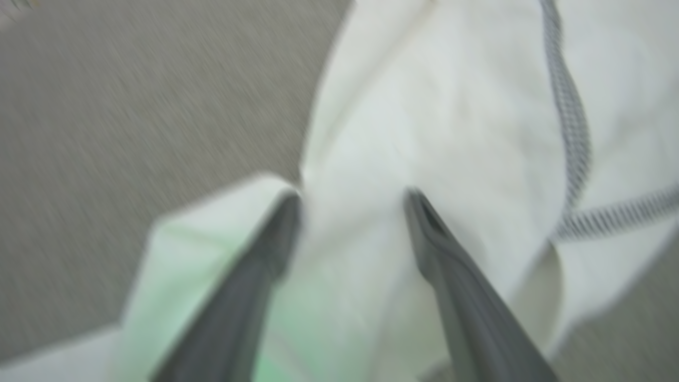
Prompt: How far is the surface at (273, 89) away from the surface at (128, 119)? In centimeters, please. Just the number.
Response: 8.1

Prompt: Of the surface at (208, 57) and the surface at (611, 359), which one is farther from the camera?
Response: surface at (208, 57)

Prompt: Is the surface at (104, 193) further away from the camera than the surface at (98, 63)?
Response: No

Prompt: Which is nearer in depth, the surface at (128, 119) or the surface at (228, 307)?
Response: surface at (228, 307)

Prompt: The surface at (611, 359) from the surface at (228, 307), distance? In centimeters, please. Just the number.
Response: 15.0

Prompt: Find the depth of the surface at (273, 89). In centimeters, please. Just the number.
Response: 14.3

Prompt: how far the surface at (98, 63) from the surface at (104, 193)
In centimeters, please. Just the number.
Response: 8.6

